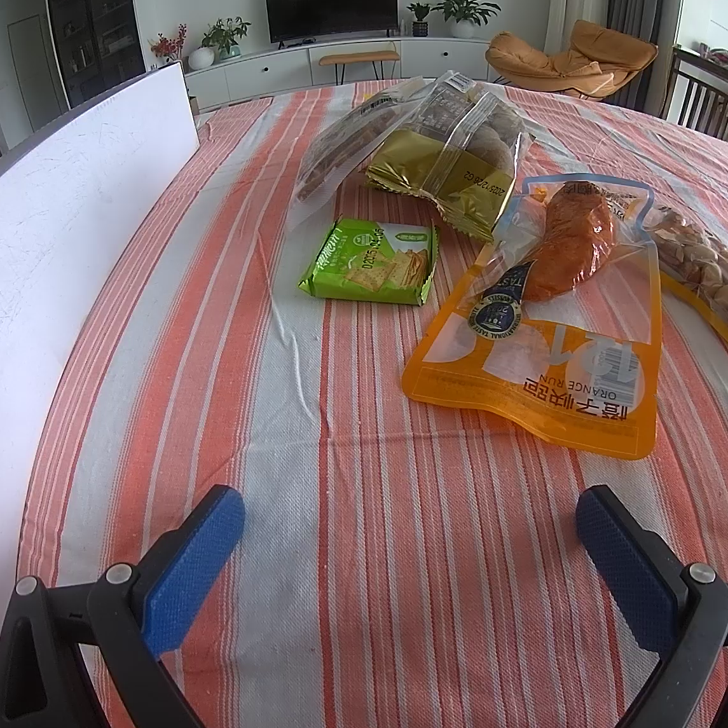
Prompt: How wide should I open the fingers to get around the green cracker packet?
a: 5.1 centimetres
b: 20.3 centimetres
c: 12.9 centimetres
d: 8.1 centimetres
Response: a

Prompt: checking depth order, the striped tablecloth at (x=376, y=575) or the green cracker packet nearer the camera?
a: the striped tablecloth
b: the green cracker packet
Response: a

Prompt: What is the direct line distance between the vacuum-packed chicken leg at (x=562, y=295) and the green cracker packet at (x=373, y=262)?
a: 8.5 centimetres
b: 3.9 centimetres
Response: a

